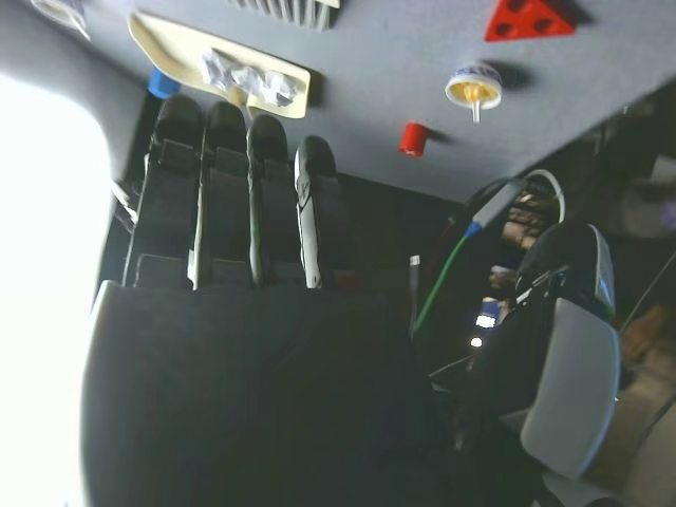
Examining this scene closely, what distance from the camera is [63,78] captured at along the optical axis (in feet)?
1.551

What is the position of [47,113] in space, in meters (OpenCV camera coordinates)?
(-0.412, -0.225, 0.463)

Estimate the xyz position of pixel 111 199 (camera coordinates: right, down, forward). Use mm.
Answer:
(-399, -134, 582)

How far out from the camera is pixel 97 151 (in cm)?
53.8

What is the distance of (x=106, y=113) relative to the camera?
0.538 meters

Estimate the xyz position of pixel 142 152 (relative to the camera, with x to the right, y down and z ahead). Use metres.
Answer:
(-0.363, -0.221, 0.609)

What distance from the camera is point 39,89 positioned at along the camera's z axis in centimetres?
44.8

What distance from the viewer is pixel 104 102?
0.531 metres

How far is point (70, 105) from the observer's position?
488 millimetres

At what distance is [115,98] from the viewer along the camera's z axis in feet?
1.794

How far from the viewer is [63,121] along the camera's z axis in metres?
0.485

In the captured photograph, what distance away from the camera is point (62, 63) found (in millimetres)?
467
